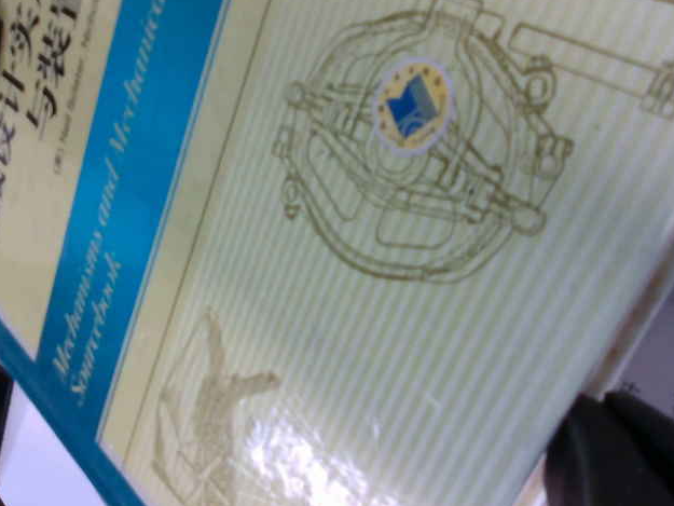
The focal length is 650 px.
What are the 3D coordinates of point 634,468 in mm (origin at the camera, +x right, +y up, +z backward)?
(40, -29, -89)

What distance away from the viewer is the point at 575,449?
0.328 ft

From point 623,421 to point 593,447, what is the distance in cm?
1.1

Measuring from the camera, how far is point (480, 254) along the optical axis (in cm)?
11.1

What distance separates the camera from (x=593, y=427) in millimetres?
100

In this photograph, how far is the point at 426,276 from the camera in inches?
4.57

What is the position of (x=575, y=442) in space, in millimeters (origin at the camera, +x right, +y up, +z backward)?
(37, -29, -101)

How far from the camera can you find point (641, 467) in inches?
3.48

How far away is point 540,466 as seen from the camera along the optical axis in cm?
10.8

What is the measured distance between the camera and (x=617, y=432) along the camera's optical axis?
98 millimetres

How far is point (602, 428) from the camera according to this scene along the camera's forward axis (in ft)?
0.33

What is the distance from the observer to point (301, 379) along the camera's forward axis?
132 mm

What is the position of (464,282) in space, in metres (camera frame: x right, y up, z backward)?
(0.022, -0.005, -0.112)
